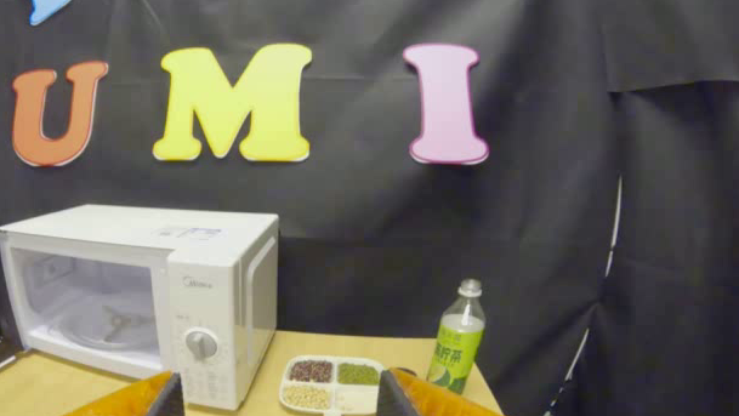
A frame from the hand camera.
Prompt: So how far away from us is the snack tray at pixel 330,383 in this picture? (Unit: mm) Return JSON.
Response: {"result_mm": 540}

Prompt: Tell me how far into the scene the point at 157,386 sits, measured from the camera. (Unit: mm) Return JSON.
Response: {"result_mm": 112}

Prompt: So how far away from us is the bottle at pixel 456,354 in this picture? (Unit: mm) Return JSON.
Response: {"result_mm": 505}

Prompt: Depth to the point at 462,78, please. (Unit: mm) Return JSON.
Response: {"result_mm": 800}

Prompt: Give me the depth of the point at 528,170. (Unit: mm) Return JSON.
Response: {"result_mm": 848}

Prompt: Is it more than 440 mm from the camera to the point at 561,368? Return JSON.
Response: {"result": true}

Prompt: Measure how far the snack tray at pixel 330,383 and the bottle at pixel 456,354 are from each other. (Unit: mm) Return JSON.
Response: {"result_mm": 199}

Prompt: Distance of the point at 164,158 from the lens? (Unit: mm) Return JSON.
Response: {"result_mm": 776}

